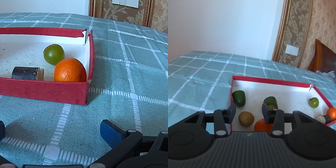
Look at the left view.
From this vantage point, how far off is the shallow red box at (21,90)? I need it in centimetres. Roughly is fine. 17 cm.
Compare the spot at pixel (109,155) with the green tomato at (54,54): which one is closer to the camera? The spot at pixel (109,155).
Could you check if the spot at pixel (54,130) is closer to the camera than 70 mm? No.
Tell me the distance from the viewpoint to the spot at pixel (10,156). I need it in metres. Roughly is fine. 0.12 m.
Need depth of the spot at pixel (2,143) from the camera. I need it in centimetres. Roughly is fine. 13 cm.
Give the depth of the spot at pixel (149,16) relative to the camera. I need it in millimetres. 856 mm.
